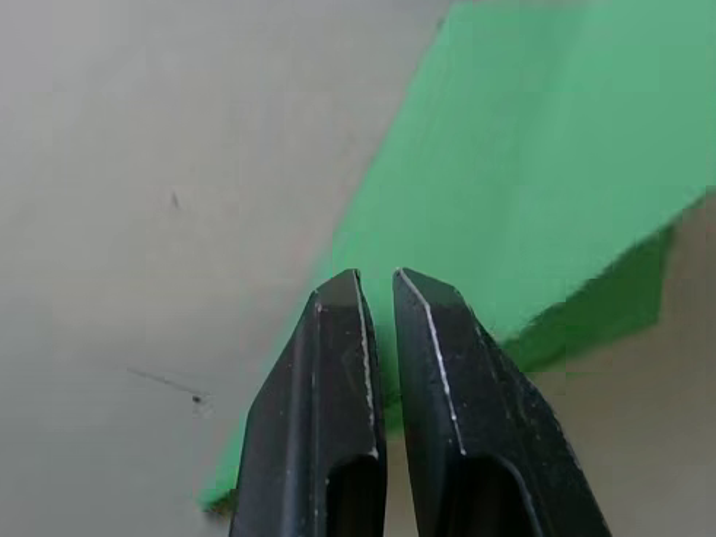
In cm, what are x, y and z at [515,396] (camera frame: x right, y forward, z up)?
(1.8, 6.8, -1.5)

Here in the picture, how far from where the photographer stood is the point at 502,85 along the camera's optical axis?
14.1cm

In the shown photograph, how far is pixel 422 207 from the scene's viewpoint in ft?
0.413

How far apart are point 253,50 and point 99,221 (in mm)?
63

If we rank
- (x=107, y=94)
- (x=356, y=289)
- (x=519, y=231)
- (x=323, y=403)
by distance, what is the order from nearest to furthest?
(x=323, y=403)
(x=356, y=289)
(x=519, y=231)
(x=107, y=94)

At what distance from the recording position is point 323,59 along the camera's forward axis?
5.95 inches

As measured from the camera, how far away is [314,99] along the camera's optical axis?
144 mm

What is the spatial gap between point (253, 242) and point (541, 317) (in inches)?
2.35

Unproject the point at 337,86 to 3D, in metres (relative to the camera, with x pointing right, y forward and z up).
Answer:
(-0.005, 0.147, 0.047)

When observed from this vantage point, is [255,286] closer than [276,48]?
Yes

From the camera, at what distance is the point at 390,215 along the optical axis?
0.416 ft

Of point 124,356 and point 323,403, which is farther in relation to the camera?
point 124,356

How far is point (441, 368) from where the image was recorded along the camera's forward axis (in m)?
0.069

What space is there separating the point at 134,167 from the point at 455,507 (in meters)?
0.102

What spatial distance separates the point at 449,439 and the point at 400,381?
2.5 centimetres

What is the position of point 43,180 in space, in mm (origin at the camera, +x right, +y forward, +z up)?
(-69, 123, 19)

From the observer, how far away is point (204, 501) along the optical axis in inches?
3.81

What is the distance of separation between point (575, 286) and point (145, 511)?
0.265 ft

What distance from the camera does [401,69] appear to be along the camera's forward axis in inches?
6.06

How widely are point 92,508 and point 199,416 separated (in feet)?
0.073

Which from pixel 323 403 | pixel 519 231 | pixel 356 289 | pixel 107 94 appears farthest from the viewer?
pixel 107 94

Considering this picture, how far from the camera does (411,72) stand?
0.155 m

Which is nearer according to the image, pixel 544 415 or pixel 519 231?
pixel 544 415
